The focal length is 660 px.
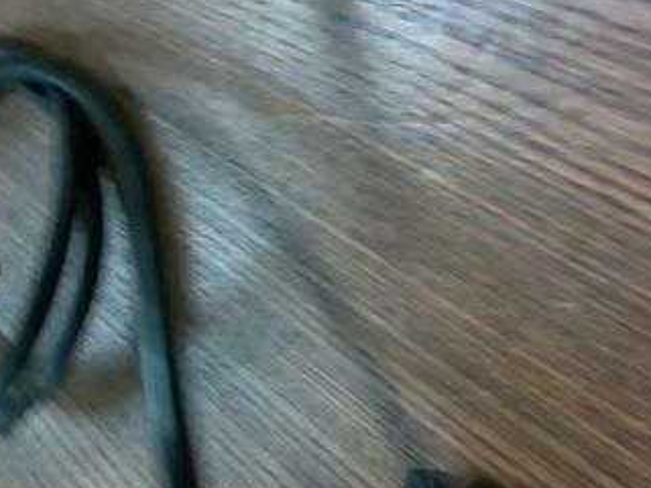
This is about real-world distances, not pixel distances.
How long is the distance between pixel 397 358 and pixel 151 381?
5.8 cm

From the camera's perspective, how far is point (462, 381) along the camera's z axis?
100 millimetres

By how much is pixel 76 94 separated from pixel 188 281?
0.149ft

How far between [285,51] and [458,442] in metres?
0.065

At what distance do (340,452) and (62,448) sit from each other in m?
0.087

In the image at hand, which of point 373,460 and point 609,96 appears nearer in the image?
point 609,96

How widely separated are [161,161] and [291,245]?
0.107 ft

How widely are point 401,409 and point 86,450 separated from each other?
89mm

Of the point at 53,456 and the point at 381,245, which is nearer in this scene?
the point at 381,245

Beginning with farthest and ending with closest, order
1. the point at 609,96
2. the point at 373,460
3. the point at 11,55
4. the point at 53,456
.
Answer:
the point at 53,456
the point at 11,55
the point at 373,460
the point at 609,96

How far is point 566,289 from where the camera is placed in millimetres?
90

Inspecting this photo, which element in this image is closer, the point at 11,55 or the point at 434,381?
the point at 434,381

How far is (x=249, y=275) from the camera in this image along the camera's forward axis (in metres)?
0.117

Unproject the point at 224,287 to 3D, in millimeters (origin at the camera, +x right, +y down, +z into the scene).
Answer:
(-19, 8, 121)

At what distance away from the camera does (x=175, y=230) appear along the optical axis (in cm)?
12.5

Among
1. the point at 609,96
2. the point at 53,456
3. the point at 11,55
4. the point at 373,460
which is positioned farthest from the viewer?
the point at 53,456

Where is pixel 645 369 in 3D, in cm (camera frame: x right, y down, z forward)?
(3.8, 1.5, 8.7)

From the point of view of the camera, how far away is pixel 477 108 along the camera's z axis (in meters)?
0.092

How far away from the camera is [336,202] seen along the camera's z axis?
0.105m

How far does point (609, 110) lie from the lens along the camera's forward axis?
0.084 meters

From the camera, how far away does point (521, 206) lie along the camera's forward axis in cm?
9.1

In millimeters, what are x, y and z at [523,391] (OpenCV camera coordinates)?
(26, 20, 95)

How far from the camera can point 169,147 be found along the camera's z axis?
0.122 metres
